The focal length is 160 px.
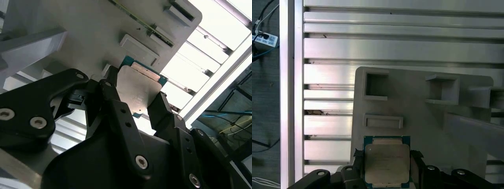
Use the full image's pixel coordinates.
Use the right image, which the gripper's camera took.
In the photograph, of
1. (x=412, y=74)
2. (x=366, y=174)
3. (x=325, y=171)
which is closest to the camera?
(x=325, y=171)

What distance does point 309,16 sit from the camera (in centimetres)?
23.6

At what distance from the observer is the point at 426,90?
23.9 centimetres

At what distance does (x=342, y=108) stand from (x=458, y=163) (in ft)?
0.67

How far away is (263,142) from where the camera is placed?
3.449ft

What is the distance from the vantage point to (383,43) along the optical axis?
0.792 ft

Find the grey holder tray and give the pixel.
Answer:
(417,118)

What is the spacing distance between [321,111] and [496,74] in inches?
11.27

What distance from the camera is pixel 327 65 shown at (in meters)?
0.24

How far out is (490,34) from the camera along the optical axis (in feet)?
0.81

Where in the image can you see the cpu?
[386,163]

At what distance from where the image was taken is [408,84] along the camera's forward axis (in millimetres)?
238

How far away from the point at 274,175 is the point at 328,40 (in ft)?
4.03

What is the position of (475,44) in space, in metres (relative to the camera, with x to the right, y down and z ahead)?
(0.155, -0.084, 0.245)

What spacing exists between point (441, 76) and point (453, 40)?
0.274 feet

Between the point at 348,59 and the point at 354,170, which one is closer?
the point at 354,170

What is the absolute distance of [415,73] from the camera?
0.781ft

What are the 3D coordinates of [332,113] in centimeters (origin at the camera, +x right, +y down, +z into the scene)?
(-7.1, 2.7, 24.5)

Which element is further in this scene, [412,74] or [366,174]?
[412,74]
